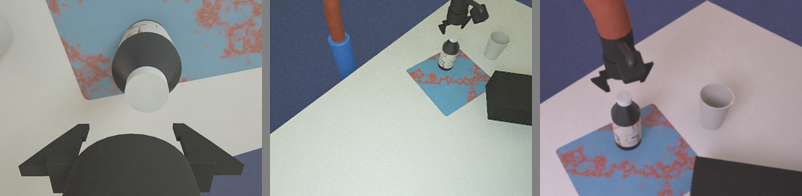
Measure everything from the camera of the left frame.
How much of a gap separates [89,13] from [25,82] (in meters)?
0.145

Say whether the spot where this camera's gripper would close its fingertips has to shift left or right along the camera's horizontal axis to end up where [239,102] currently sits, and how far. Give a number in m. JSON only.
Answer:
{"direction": "right", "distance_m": 0.159}

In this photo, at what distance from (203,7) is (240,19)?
48 millimetres

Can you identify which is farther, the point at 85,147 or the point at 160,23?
the point at 85,147

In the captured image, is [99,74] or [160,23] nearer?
[160,23]

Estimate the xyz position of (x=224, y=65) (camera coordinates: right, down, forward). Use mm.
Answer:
(126, -44, 277)

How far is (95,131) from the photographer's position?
342 mm

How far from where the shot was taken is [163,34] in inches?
7.53

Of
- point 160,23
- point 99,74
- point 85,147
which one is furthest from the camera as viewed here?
point 85,147

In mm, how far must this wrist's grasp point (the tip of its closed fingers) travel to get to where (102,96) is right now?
161

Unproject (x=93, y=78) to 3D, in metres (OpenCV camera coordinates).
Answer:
(-0.054, -0.029, 0.297)

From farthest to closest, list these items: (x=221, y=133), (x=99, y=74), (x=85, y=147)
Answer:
(x=85, y=147)
(x=221, y=133)
(x=99, y=74)

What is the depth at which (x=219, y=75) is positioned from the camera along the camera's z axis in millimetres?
285

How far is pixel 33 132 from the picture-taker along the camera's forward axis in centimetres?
35.2

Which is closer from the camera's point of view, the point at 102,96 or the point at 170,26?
the point at 170,26

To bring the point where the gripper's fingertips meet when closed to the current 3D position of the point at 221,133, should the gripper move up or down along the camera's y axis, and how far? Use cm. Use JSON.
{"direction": "down", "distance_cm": 3.6}

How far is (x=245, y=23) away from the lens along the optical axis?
0.251 m

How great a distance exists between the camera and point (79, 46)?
0.277m

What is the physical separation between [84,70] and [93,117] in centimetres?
8.0

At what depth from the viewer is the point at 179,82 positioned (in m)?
0.292

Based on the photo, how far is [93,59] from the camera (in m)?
0.284

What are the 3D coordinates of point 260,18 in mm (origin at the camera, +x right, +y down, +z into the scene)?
(157, -96, 247)

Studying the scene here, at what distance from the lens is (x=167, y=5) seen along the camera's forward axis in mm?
247

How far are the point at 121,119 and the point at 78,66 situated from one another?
105 millimetres

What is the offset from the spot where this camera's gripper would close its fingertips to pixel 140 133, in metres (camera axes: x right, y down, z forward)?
(0.016, 0.037, 0.181)

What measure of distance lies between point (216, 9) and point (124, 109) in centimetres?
18.3

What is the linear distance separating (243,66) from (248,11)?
2.74 inches
